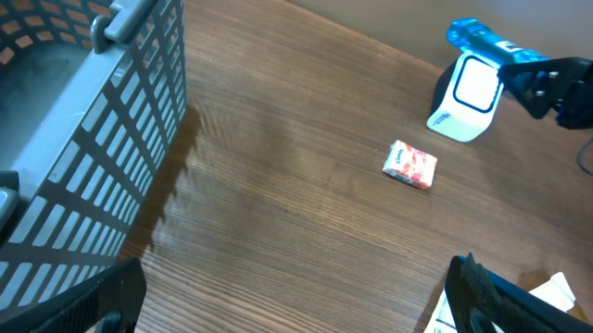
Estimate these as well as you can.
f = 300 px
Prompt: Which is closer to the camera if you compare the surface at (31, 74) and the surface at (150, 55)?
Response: The surface at (150, 55)

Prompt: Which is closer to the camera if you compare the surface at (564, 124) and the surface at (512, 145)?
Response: The surface at (564, 124)

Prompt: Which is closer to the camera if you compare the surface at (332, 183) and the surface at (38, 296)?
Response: The surface at (38, 296)

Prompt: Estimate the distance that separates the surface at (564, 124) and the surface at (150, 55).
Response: 41.6 cm

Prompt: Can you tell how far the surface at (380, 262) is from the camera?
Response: 43.4 cm

